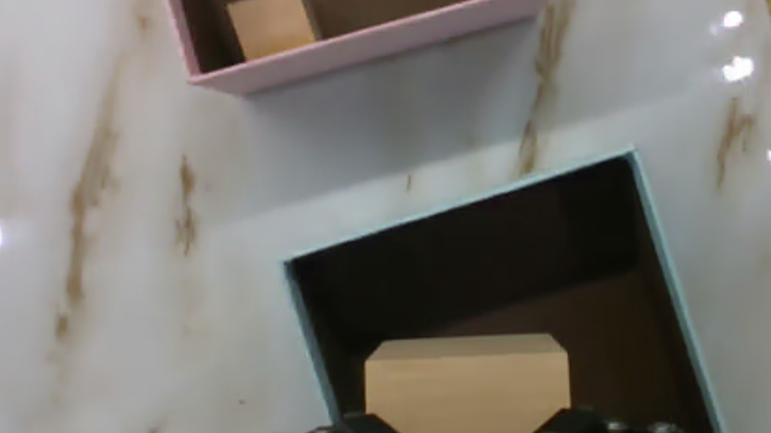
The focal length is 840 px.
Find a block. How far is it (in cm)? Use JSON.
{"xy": [273, 17], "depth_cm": 35.4}
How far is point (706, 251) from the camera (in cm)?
39.4
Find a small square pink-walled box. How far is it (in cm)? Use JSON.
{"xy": [434, 27], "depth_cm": 34.2}
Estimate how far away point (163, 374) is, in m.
0.389
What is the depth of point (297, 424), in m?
0.391
